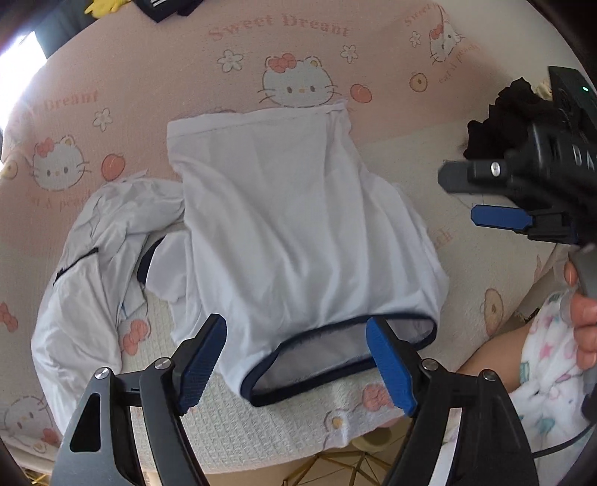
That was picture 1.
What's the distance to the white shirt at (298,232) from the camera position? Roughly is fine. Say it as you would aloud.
twenty-six centimetres
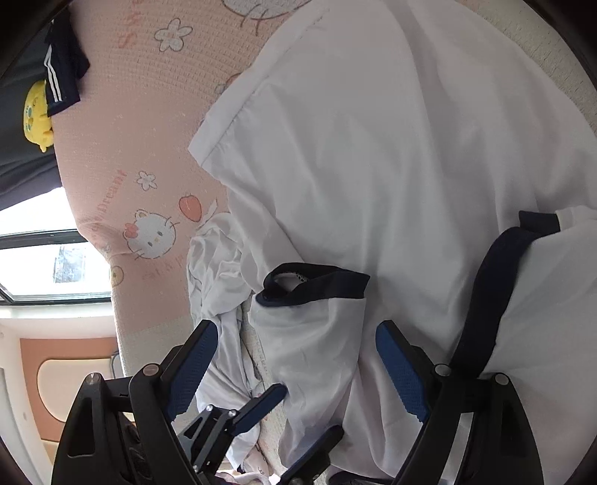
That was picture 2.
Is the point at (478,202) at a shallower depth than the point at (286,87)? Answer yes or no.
yes
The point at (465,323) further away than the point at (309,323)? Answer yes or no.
no
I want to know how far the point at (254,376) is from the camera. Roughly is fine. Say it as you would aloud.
twenty-seven centimetres
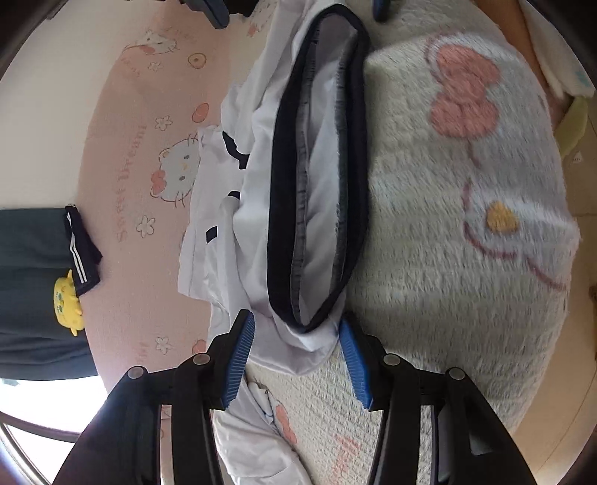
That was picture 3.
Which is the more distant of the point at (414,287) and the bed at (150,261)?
the bed at (150,261)
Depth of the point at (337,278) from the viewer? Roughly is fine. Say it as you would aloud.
eleven centimetres
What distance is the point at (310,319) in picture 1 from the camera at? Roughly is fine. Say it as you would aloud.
twenty-one centimetres
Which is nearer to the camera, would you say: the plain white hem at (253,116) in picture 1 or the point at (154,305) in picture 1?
the point at (154,305) in picture 1
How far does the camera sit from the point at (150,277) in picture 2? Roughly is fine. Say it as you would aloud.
fifty-one centimetres
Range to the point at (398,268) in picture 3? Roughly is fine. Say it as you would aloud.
nine centimetres
